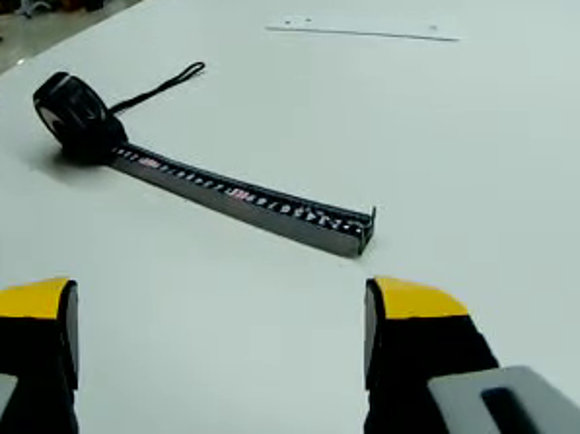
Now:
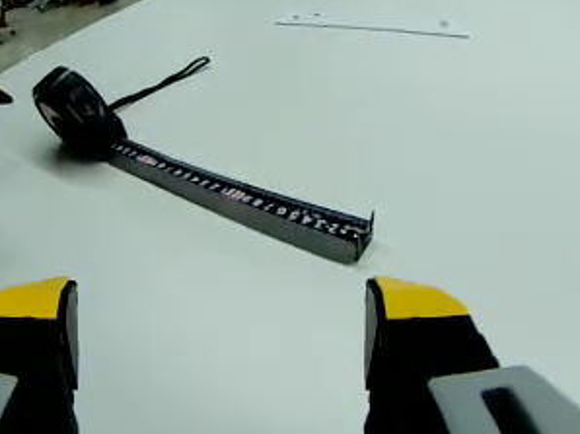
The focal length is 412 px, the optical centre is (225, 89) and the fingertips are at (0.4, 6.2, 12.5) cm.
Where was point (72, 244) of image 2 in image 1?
[73, 245]
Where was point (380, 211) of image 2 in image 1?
[381, 205]
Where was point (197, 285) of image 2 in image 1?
[204, 282]
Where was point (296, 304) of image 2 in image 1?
[302, 298]
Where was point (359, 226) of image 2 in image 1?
[362, 221]
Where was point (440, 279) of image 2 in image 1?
[439, 278]
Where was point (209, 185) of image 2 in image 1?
[212, 186]
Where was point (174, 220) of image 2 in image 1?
[176, 221]
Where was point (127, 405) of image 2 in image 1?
[128, 406]
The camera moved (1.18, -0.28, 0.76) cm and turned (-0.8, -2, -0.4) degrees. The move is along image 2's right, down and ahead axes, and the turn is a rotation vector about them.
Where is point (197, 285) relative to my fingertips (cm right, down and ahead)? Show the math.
In image 1: (204, 282)
Lens distortion: noticeable, but triangulation still works here
Corrected for the turn = (204, 282) rotated by (0.8, 2, 0.4) degrees = (217, 275)
Parallax in x = 217 - 197 = 20 px
Pixels from centre = 217 - 225 = -8 px
Depth = (focal length · move right - pixels from centre · move ahead) / parallax = (412 · 1.18 - (-8) · 0.76) / 20 = (486.16 - (-6.08)) / 20 = 492.24 / 20 = 24.6 cm
Right of the camera ≈ -1.8 cm
Down from the camera ≈ 12.7 cm
From the fingertips = (right, down, depth) - fingertips = (-1.8, 12.7, 24.6) - (0.4, 6.2, 12.5) = (-2.2, 6.5, 12.1) cm
Between the fingers? no
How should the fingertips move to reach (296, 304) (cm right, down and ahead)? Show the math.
In image 1: (302, 298)
Lens distortion: noticeable, but triangulation still works here
Corrected for the turn = (302, 298) rotated by (0.8, 2, 0.4) degrees = (315, 293)
Parallax in x = 315 - 296 = 19 px
Pixels from centre = 315 - 225 = 90 px
Depth = (focal length · move right - pixels from centre · move ahead) / parallax = (412 · 1.18 - 90 · 0.76) / 19 = (486.16 - 68.4) / 19 = 417.76 / 19 = 22.0 cm
Right of the camera ≈ 4.2 cm
Down from the camera ≈ 12.9 cm
From the fingertips = (right, down, depth) - fingertips = (4.2, 12.9, 22.0) - (0.4, 6.2, 12.5) = (3.8, 6.7, 9.5) cm
Between the fingers? no
